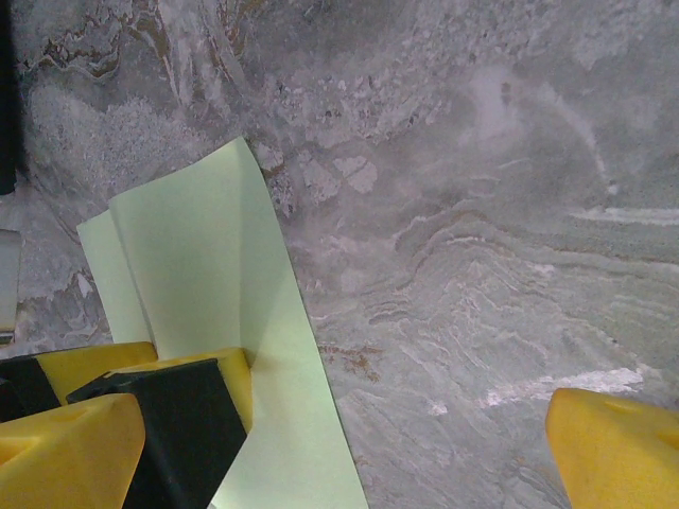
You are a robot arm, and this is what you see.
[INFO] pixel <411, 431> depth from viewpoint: 15.2 cm
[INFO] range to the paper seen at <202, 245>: 19.9 cm
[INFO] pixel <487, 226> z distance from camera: 11.6 cm
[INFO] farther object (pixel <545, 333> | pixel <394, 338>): Pixel <394, 338>
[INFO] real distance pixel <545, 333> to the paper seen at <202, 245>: 15.2 cm
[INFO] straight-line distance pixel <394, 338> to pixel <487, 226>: 5.3 cm
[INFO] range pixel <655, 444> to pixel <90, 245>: 30.4 cm
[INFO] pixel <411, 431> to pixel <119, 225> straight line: 19.9 cm
